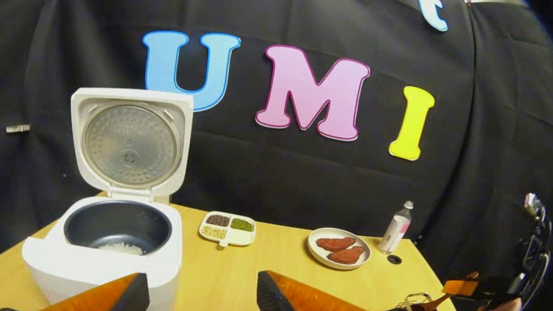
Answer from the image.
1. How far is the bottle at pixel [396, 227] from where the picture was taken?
67.9 cm
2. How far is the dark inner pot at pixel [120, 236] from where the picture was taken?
44.7 cm
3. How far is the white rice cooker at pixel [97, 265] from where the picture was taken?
22.4 cm
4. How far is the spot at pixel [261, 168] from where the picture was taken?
83.1 cm
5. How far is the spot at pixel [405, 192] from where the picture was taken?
88.5 cm
